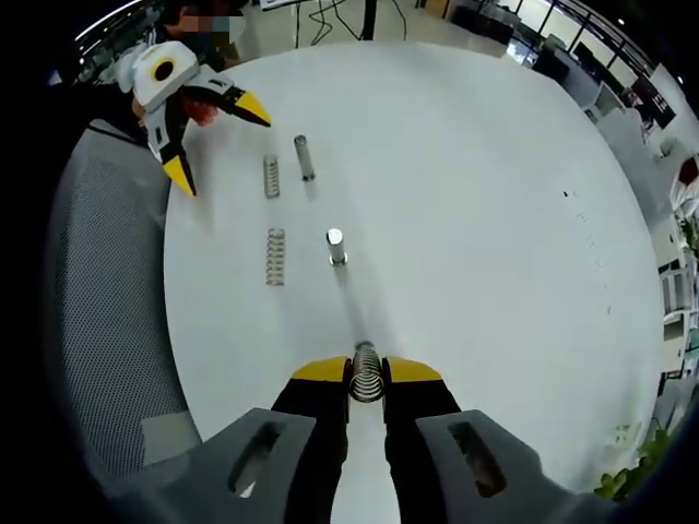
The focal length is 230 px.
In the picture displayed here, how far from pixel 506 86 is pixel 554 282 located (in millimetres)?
463

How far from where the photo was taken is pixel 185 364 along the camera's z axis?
0.577 feet

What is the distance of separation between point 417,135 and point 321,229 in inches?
7.04

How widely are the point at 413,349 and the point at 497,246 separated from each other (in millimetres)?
145

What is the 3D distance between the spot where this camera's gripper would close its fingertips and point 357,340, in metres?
0.07

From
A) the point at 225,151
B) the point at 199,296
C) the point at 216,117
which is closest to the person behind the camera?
the point at 199,296

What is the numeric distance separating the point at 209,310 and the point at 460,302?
246 mm

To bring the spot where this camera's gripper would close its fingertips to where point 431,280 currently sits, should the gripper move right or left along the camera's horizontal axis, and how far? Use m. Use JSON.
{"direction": "right", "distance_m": 0.065}

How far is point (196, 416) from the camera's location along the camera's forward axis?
159mm

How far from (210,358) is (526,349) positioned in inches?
12.99

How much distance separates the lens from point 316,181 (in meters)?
0.24

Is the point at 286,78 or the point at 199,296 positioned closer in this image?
the point at 199,296

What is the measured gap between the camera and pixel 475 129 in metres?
0.28

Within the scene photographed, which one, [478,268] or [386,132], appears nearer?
[478,268]

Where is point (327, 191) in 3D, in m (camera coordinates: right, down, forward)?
(-0.032, -0.071, 0.233)

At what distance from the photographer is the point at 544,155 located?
11.07 inches

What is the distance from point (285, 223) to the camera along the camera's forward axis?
22.1 centimetres

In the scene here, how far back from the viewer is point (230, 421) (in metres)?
0.16

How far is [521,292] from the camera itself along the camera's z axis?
8.19 inches

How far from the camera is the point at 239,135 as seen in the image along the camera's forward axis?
0.26 meters

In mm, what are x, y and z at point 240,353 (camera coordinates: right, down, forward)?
(-109, 87, 183)

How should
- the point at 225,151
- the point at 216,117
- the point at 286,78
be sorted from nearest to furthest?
the point at 225,151 < the point at 216,117 < the point at 286,78

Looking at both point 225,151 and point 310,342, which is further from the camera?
point 225,151

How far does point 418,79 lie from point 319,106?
198mm

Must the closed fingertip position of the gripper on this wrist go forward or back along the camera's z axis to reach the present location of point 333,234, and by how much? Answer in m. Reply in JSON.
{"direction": "forward", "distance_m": 0.033}

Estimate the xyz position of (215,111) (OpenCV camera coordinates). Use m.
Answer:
(-0.175, -0.182, 0.203)

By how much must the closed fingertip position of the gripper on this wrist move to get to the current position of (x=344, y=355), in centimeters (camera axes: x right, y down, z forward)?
(-1.5, 2.1, 6.2)
